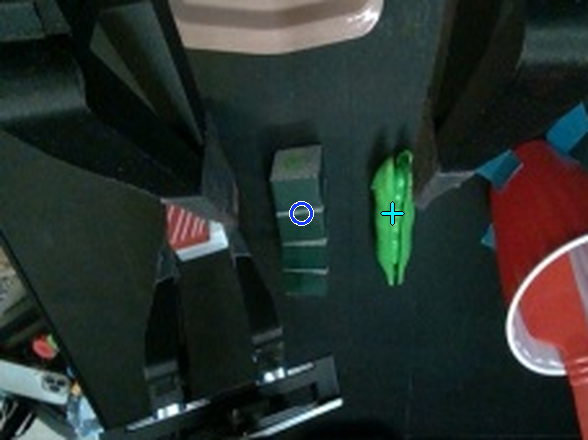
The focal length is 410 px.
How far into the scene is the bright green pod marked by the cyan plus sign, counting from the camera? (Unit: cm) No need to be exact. 32 centimetres from the camera.
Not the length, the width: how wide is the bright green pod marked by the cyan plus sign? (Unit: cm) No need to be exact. Somewhere near 3 centimetres.
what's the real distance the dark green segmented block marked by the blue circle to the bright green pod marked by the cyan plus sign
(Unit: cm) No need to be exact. I get 7 centimetres.
